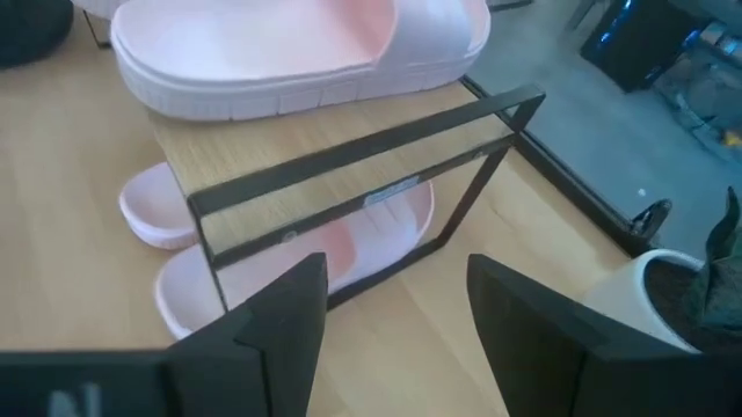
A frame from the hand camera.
Tell me whether the jaws would still fall short of the potted plant at (670, 294) once pushed 30 cm along their axis. Answer in JSON.

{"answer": false}

how far do the fingers have to go forward to get to the pink slide at (227, 59)
Measure in cm. Answer in JSON.

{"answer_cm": 10.8}

The white pot at (617, 297): how far in front of the fingers, along the direction the hand points? Measure in cm. Answer in JSON.

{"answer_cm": 16.5}

Should the end effector go left or right so it's aligned with the pink slide at (227, 59)? Answer in JSON.

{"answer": "left"}

Could you tell me how far to the left or right the white pot at (617, 297) is from the fingers? Measure in cm. Answer in JSON. Count right as positive.

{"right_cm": 19.1}

How far do the fingertips need to slide left or right to match up with the potted plant at (670, 294)? Measure in cm. Answer in JSON. Count right as positive.

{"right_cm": 22.8}

